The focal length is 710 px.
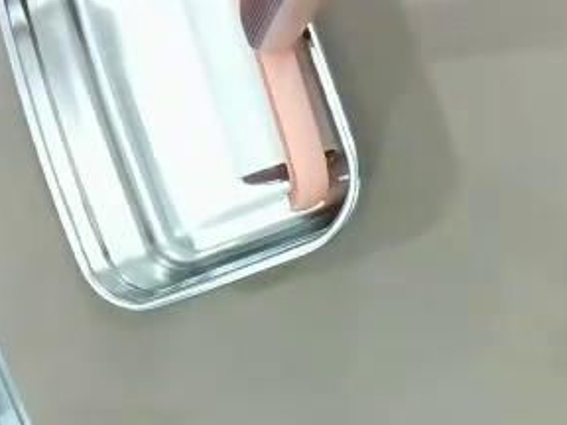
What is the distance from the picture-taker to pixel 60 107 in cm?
31.3

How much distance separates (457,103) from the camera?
29.6cm

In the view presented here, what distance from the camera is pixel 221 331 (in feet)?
1.117

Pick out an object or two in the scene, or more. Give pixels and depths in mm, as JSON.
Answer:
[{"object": "pan", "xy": [170, 101], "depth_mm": 337}]

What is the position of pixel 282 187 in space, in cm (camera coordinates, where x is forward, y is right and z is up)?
(32.2, -0.1, 1.1)

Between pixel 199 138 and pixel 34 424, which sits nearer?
pixel 199 138

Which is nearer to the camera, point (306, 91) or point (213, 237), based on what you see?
point (306, 91)

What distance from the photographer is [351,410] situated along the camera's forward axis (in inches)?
12.75

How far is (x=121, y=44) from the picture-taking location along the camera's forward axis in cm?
34.2

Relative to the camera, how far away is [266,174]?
0.283 m

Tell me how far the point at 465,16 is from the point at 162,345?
0.212 m

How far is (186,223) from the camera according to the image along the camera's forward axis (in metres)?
0.339

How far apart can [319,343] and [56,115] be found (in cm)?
16.0

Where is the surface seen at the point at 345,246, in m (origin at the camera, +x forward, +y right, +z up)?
(0.317, 0.027, -0.015)

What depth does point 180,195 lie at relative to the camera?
1.113ft

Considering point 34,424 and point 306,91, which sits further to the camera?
point 34,424

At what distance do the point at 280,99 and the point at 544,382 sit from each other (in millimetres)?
168

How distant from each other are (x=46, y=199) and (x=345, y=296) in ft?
0.548
